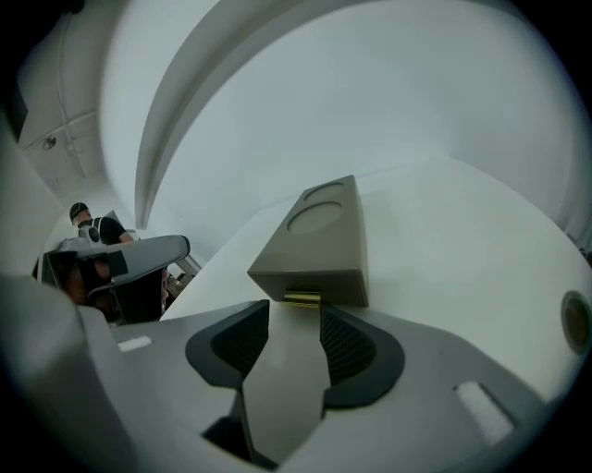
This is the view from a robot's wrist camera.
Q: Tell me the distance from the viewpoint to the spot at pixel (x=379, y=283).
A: Roughly 13.9 cm
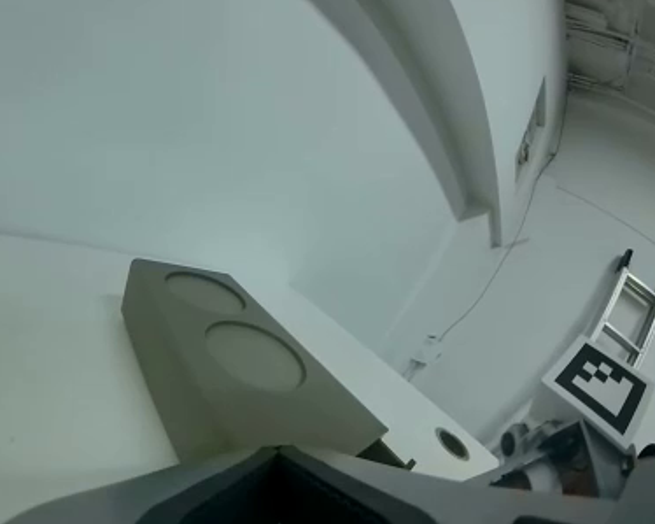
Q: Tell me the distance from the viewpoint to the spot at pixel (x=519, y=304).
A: Roughly 176.4 cm
